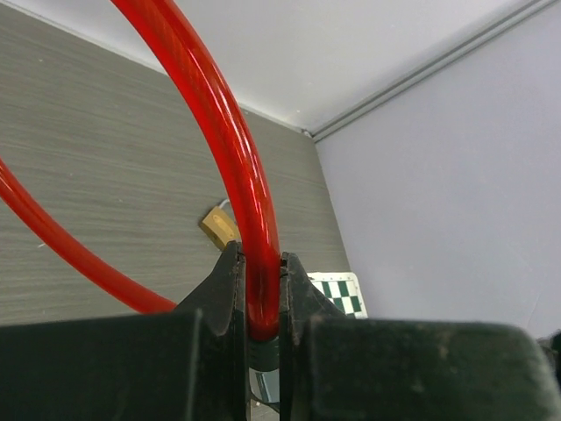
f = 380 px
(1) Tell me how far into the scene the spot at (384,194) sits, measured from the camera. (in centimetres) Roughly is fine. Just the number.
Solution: 95
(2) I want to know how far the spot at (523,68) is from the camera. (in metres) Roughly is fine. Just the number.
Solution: 0.78
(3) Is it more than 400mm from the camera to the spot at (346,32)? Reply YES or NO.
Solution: YES.
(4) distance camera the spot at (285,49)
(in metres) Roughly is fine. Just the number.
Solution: 0.74
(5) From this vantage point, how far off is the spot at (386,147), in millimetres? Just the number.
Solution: 955
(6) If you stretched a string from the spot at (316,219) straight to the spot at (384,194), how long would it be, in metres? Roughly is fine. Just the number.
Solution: 0.19
